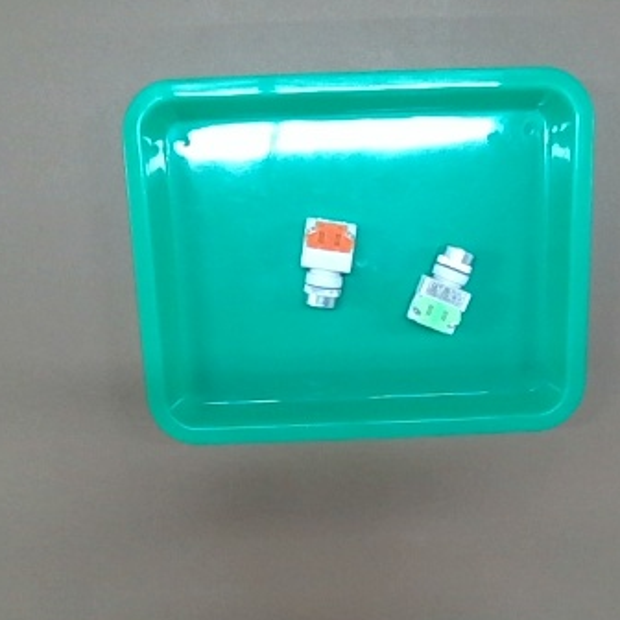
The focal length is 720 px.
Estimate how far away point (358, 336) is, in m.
0.561
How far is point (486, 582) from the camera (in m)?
0.606
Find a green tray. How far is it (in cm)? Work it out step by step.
Position in the image: (436, 159)
Endpoints: (135, 264), (588, 245)
Apparent size = sqrt((588 - 135)**2 + (264 - 245)**2) = 453 px
Physical size ~ 32.9 cm
Distance from the camera = focal length * physical size / apparent size = 720 * 32.9 / 453 = 52.3 cm
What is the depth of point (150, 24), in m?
0.508
